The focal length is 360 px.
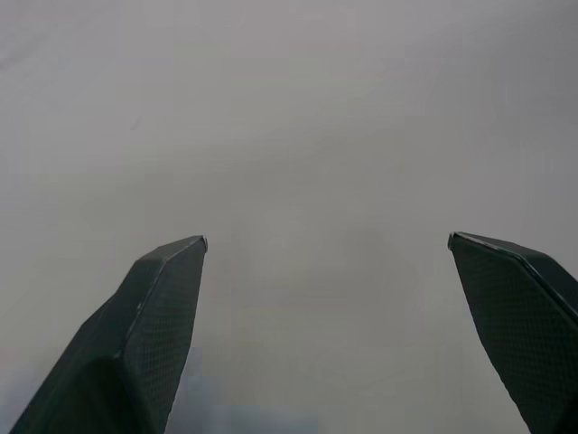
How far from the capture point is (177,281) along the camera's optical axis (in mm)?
76

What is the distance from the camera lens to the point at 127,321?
58 mm

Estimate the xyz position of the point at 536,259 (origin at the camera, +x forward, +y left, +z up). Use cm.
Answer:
(7.0, -4.9, -0.8)

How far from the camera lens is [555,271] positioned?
0.067m

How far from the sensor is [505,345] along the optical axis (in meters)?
0.076

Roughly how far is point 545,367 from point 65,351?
84 mm

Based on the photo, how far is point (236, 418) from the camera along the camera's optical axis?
104mm

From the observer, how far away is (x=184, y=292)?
8.2cm

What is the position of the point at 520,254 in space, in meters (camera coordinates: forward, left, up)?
(0.071, -0.047, -0.007)

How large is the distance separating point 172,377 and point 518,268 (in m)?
0.073

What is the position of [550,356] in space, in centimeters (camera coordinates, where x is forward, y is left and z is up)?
(6.2, -4.7, -2.5)

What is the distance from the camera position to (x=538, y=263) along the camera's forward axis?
0.068 m

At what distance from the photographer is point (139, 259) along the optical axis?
0.073m

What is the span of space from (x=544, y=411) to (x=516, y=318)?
17 mm

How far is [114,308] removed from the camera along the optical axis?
0.199 ft

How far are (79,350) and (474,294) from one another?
0.086 meters
